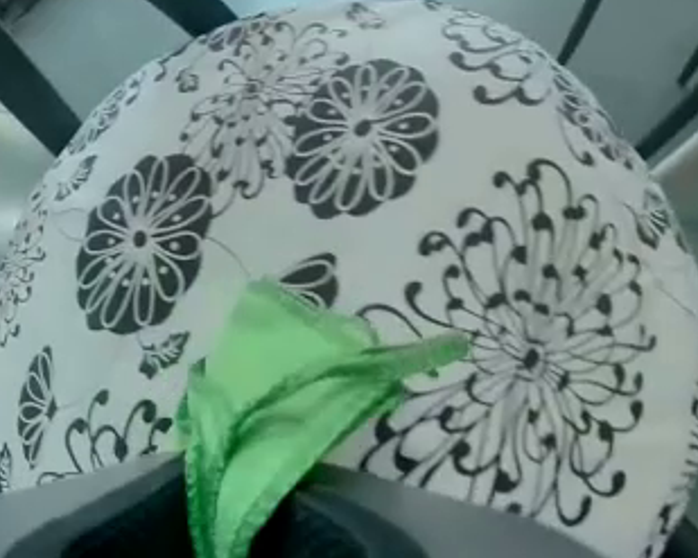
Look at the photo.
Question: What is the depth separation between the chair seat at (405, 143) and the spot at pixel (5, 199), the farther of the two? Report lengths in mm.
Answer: 684

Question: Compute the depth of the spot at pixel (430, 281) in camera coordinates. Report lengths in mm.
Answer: 144

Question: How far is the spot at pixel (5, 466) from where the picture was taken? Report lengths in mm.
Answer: 118

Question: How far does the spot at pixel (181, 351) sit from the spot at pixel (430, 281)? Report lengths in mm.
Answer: 112

